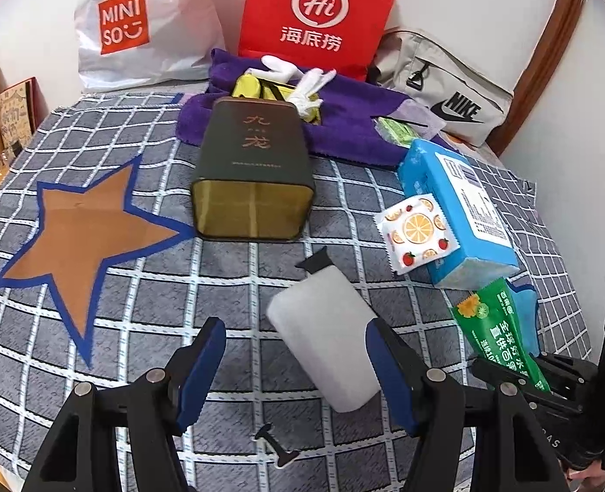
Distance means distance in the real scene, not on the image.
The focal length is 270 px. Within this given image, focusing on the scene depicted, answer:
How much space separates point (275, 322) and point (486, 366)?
172mm

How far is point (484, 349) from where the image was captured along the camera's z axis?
0.178m

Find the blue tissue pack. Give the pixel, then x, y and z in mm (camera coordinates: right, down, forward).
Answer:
(462,204), at (144, -38, 209)

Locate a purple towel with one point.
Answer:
(344, 126)

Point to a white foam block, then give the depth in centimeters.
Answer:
(323, 335), 14.1 centimeters

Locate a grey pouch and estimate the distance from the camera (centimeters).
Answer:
[444,82], 37.9 centimeters

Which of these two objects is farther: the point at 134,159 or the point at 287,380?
the point at 134,159

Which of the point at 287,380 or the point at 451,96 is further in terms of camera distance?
the point at 451,96

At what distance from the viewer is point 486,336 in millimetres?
178

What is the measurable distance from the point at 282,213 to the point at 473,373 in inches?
7.93

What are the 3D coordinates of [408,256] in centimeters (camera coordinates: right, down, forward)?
(8.8, 0.8, 21.1)

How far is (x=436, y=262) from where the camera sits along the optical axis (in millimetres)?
216

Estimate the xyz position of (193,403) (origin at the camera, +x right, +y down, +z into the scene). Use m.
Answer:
(-0.034, 0.049, 0.068)

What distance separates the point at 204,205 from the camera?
0.164 meters

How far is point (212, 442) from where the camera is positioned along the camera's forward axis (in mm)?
116

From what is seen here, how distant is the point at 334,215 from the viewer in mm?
236

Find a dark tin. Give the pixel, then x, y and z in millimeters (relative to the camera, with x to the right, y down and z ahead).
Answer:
(253, 169), at (-30, -47, 158)

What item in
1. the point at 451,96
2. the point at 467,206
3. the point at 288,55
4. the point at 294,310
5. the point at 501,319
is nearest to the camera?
the point at 294,310

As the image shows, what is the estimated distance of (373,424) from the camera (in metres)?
0.144

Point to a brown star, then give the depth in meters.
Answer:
(79, 235), 0.162 meters

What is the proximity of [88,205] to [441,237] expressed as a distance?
1.007 ft

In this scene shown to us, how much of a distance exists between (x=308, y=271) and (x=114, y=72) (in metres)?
0.410

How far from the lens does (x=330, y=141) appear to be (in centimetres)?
26.5
